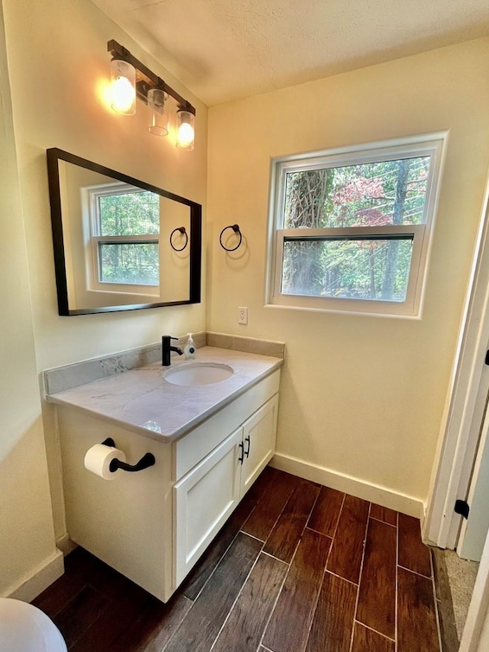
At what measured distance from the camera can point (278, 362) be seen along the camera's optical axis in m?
1.78

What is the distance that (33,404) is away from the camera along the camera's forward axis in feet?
3.62

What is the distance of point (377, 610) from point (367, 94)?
2.34 metres

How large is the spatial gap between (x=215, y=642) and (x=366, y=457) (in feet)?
3.75

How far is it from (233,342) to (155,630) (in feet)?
4.64

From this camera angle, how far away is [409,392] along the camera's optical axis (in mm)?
1557

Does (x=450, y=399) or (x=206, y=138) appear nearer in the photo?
(x=450, y=399)

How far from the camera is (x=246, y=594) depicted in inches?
46.6

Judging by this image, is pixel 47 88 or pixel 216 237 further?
pixel 216 237

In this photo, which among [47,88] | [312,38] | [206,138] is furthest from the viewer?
[206,138]

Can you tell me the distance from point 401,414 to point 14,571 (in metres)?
1.88

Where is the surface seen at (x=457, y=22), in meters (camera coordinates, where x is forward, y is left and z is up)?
(1.21, -0.86, 1.22)

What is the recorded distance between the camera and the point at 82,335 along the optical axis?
4.21ft

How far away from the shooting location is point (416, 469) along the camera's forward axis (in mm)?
1589

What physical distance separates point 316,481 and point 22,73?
7.87ft

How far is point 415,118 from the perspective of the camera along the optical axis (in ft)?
4.64

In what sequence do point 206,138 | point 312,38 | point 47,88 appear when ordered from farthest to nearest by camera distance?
point 206,138 → point 312,38 → point 47,88

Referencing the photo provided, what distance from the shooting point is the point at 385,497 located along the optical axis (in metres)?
1.68

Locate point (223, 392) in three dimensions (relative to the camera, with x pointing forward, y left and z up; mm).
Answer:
(1271, 93, -294)

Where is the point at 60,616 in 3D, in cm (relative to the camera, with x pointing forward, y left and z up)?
(108, 71, -112)

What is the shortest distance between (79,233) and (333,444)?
1775mm

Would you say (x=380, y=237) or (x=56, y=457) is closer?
(x=56, y=457)

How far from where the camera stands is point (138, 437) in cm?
101
